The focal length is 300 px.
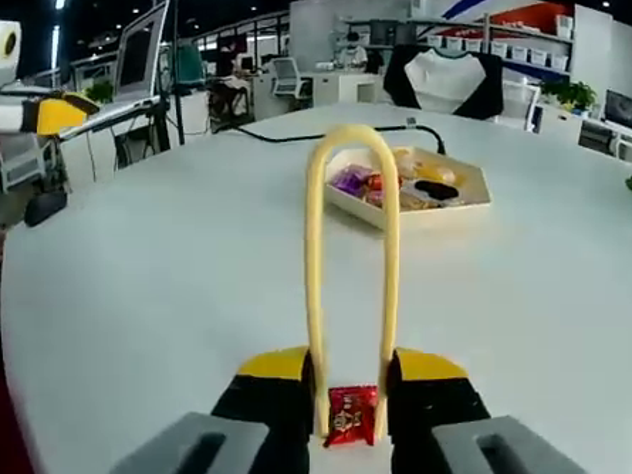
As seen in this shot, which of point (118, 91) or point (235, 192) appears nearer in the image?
point (235, 192)

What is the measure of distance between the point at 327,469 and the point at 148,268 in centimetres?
22.7

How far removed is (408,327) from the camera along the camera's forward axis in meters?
0.19

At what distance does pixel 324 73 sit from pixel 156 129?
9.717ft

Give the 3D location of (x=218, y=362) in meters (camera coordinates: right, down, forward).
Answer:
(-0.063, 0.080, 0.171)

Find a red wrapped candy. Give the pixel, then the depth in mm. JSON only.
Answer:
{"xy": [352, 416], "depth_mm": 123}

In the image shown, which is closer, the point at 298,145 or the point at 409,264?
the point at 409,264

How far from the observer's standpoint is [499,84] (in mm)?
809

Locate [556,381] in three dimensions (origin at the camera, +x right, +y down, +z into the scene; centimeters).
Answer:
(14.7, 9.7, 12.7)

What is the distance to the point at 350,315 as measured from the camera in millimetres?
201

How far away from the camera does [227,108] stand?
407.0 cm

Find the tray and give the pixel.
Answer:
[466,206]

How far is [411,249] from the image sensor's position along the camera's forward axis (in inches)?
10.31

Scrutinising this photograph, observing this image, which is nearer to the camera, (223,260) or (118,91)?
(223,260)

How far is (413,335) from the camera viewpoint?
18.2 centimetres

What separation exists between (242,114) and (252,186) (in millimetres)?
4277

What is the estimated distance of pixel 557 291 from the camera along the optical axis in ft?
0.63

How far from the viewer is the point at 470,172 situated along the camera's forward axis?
13.73 inches

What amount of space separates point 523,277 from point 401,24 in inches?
158.37
